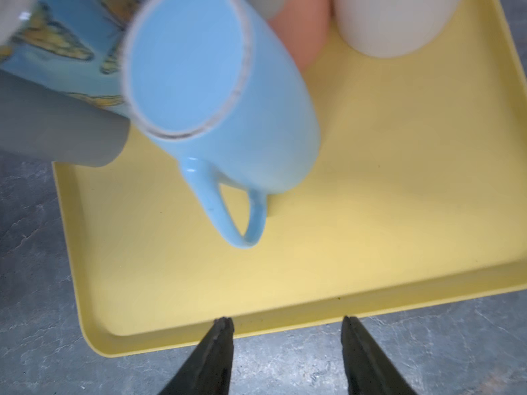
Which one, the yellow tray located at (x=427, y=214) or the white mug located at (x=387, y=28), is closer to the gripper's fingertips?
the yellow tray
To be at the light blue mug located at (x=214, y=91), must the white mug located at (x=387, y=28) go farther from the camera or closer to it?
closer
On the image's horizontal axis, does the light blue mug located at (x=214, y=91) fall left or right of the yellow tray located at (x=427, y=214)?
left
